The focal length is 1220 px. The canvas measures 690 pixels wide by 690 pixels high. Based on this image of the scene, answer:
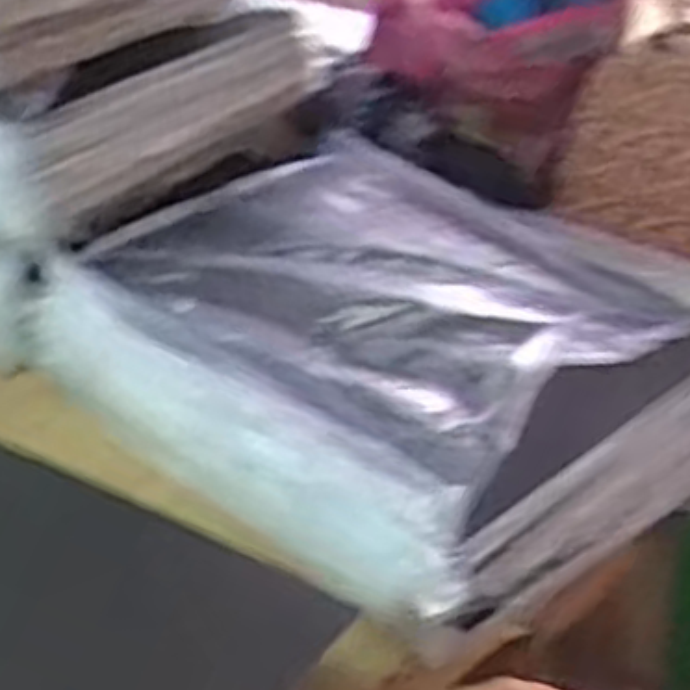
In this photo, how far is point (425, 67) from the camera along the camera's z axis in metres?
1.099

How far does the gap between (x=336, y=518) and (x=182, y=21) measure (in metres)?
0.481

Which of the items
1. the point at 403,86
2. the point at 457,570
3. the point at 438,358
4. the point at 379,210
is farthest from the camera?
the point at 403,86

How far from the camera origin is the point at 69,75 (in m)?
0.885

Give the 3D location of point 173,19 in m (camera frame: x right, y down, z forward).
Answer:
(-0.133, -0.250, 0.971)

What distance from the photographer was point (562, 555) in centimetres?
69.8

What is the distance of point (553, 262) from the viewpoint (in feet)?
2.769

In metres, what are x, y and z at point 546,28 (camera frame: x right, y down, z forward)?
(0.172, -0.270, 1.099)

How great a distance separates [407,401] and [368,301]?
5.45 inches

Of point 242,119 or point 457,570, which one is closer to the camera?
point 457,570

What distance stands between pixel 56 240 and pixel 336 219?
20.7 cm

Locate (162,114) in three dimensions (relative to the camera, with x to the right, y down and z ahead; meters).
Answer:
(-0.140, -0.175, 0.953)

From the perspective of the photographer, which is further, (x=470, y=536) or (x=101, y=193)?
(x=101, y=193)

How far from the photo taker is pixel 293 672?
604 mm

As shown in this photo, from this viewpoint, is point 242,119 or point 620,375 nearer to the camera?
point 620,375

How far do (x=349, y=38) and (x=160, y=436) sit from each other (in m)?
0.636

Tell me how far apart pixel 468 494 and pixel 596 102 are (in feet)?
1.720

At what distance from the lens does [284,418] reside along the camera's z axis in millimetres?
714

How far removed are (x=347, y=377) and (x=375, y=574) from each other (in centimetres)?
12.9

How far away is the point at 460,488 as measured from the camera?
63.0cm

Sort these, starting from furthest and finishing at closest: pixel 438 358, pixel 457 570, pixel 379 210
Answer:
1. pixel 379 210
2. pixel 438 358
3. pixel 457 570

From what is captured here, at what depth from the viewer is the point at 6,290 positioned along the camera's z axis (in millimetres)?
896

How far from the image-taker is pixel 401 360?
748 millimetres
